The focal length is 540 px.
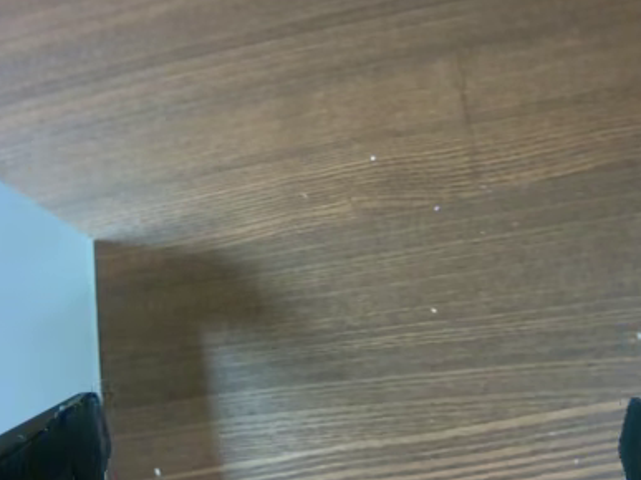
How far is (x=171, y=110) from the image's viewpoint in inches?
14.75

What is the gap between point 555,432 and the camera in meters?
0.238

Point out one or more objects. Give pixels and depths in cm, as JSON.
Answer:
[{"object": "container", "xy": [10, 345], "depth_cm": 25.4}]

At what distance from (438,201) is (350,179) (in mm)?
54

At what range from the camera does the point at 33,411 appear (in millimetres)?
254

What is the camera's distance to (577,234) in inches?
10.61

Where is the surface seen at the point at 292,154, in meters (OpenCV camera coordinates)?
(-0.017, -0.053, 0.335)

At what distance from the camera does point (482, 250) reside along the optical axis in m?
0.279

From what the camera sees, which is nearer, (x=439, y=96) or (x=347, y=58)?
(x=439, y=96)

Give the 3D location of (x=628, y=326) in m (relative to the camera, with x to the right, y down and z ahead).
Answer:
(0.149, 0.042, 0.246)

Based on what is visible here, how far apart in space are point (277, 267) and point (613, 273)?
178 mm

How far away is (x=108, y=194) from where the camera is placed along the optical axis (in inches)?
14.12

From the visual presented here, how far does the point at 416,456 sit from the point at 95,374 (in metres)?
0.178

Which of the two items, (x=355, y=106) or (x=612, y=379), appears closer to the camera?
(x=612, y=379)

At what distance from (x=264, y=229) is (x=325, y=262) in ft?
0.144

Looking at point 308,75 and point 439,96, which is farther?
point 308,75

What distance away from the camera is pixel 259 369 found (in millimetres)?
287

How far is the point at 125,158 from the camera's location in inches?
14.47
